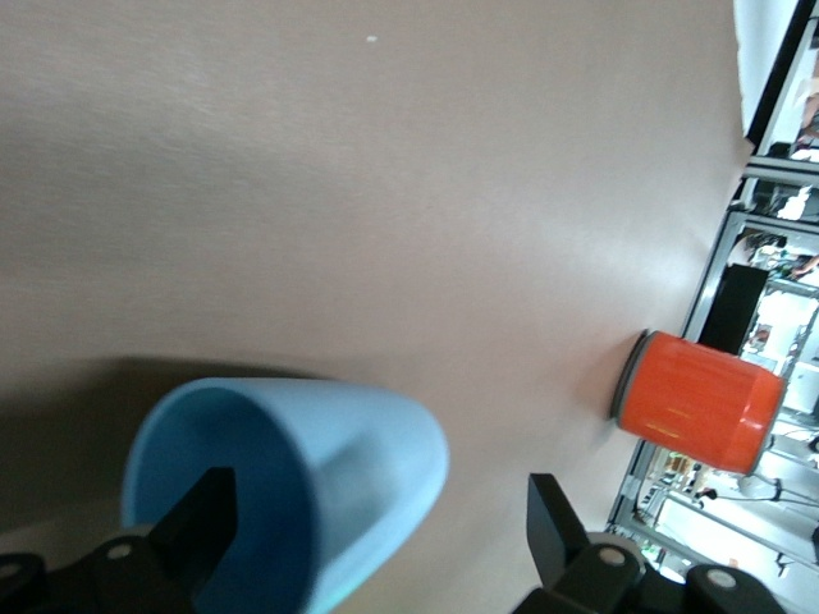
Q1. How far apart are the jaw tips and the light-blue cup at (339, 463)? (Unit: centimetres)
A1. It's 3.8 centimetres.

